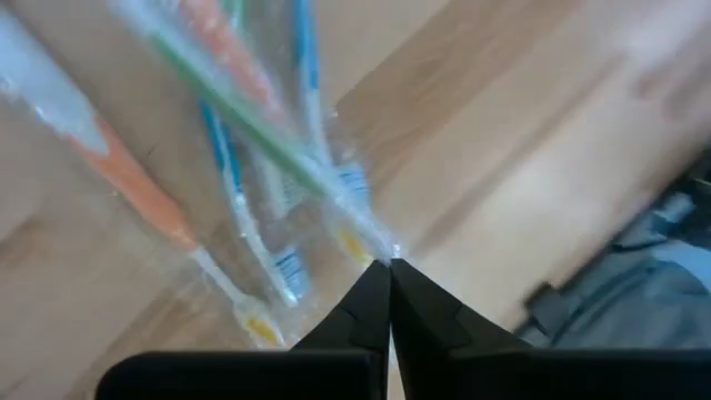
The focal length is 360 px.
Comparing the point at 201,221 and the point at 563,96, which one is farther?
the point at 563,96

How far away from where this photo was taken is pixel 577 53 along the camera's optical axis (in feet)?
0.65

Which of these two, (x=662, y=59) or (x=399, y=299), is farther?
(x=662, y=59)

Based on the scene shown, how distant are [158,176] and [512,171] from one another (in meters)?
0.18

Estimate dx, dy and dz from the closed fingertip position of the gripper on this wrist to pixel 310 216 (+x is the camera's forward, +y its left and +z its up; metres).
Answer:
(0.058, 0.032, 0.013)

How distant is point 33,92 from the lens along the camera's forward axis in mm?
109

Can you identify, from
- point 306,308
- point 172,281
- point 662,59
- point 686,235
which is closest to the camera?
point 172,281

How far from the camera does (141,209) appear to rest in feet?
0.45

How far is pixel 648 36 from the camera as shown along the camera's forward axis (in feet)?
0.70

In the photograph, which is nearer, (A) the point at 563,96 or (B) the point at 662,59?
(A) the point at 563,96

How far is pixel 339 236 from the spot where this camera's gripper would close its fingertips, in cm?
7.3

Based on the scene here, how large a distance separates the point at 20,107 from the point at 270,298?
119mm

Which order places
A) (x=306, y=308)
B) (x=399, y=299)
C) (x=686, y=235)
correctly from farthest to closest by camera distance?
1. (x=686, y=235)
2. (x=306, y=308)
3. (x=399, y=299)

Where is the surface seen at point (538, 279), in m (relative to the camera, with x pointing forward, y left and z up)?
(0.268, -0.135, -0.057)

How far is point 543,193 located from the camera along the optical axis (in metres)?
0.23

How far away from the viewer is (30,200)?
12.4cm

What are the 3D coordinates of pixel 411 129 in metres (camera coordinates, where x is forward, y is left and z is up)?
(0.174, -0.026, 0.036)

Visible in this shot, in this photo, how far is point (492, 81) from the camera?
182mm

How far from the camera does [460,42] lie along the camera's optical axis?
0.545 feet

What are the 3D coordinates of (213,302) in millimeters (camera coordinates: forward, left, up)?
(167, 67, -46)

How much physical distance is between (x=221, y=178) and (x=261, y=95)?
37mm

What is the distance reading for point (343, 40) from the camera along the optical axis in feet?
0.48

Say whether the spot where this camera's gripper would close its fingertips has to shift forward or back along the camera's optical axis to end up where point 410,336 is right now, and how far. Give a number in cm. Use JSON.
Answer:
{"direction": "back", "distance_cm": 3.1}

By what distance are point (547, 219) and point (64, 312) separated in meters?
0.27

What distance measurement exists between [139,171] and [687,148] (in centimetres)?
37.2

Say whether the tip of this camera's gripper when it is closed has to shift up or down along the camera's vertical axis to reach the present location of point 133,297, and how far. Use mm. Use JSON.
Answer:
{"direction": "down", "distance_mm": 21}

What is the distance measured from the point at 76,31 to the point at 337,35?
8.7 cm
